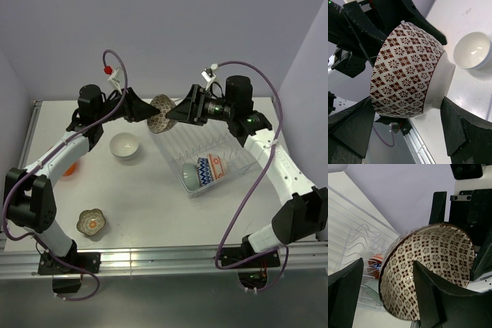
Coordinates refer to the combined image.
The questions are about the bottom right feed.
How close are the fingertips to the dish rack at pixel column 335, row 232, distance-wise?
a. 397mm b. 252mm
a
